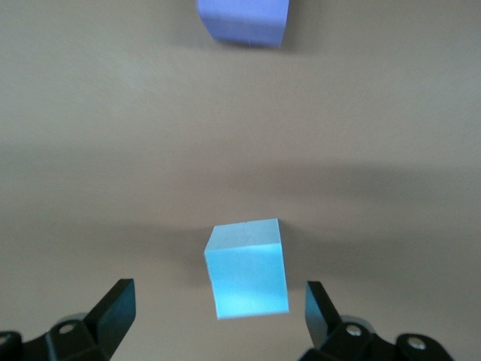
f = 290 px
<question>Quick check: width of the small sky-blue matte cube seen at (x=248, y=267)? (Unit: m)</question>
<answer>About 0.059m.</answer>
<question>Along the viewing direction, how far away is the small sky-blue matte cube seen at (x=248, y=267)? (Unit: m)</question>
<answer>0.223m, roughly.</answer>
